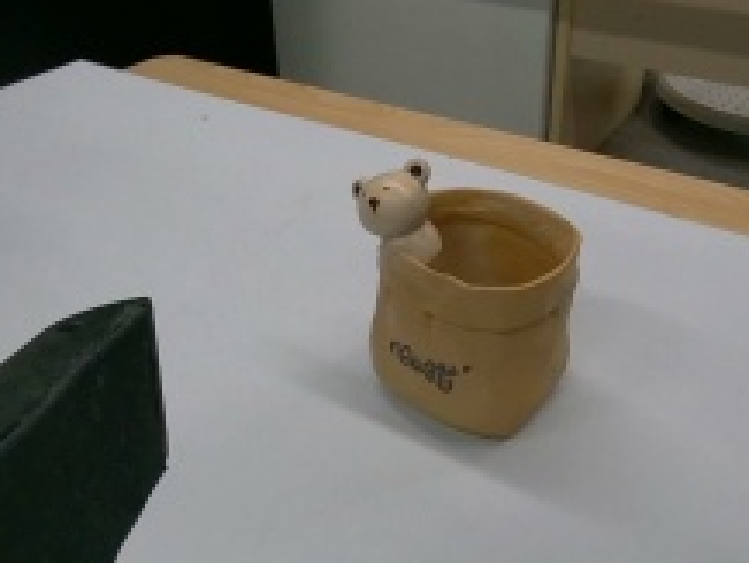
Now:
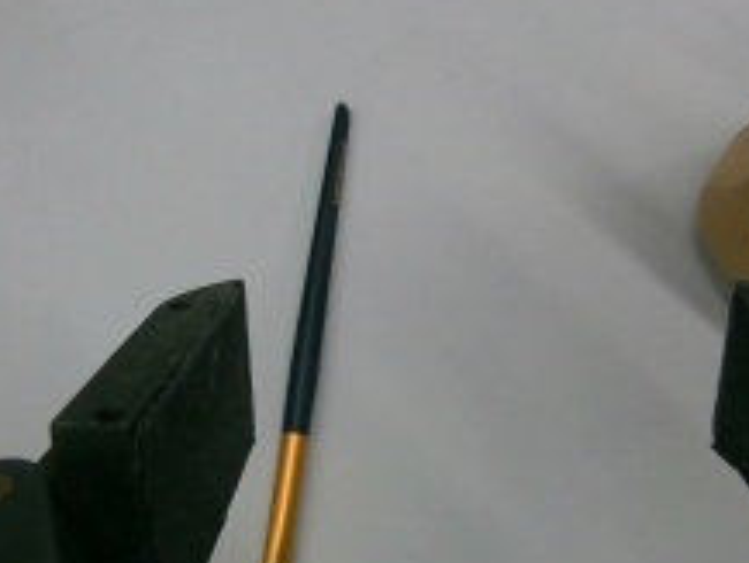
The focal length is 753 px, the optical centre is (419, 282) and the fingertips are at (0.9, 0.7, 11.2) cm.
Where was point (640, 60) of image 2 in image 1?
[336, 299]
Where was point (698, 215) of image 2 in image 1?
[374, 367]
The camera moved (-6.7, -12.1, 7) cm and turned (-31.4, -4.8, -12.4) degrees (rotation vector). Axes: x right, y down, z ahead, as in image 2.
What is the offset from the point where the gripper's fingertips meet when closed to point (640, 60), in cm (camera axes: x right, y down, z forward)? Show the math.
Match in image 1: (336, 299)
Lens distortion: small
Without the rotation = (336, 299) rotated by (31.4, 4.8, 12.4) degrees = (441, -165)
Parallax in y = -165 - 60 = -225 px
Pixels from centre = -165 - 282 = -447 px
Depth = (focal length × move down - pixels from centre × move ahead) / parallax = (753 × (-12.1) - (-447) × 7) / (-225) = (-9111.3 - (-3129)) / (-225) = -5982.3 / (-225) = 26.6 cm
Right of the camera = (x - centre x) × depth / focal length = (640 - 419) × 26.6 / 753 = 7.8 cm
Down from the camera = (y - centre y) × depth / focal length = (60 - 282) × 26.6 / 753 = -7.8 cm
Offset = (right, down, depth) - fingertips = (7.8, -7.8, 26.6) - (0.9, 0.7, 11.2) = (6.9, -8.5, 15.4) cm
Between the fingers? no
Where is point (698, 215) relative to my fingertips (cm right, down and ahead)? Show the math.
Match in image 1: (374, 367)
Lens distortion: small
Without the rotation = (374, 367) rotated by (31.4, 4.8, 12.4) degrees = (467, -71)
Parallax in y = -71 - 215 = -286 px
Pixels from centre = -71 - 282 = -353 px
Depth = (focal length × move down - pixels from centre × move ahead) / parallax = (753 × (-12.1) - (-353) × 7) / (-286) = (-9111.3 - (-2471)) / (-286) = -6640.3 / (-286) = 23.2 cm
Right of the camera = (x - centre x) × depth / focal length = (698 - 419) × 23.2 / 753 = 8.6 cm
Down from the camera = (y - centre y) × depth / focal length = (215 - 282) × 23.2 / 753 = -2.1 cm
Offset = (right, down, depth) - fingertips = (8.6, -2.1, 23.2) - (0.9, 0.7, 11.2) = (7.7, -2.8, 12.0) cm
Between the fingers? no
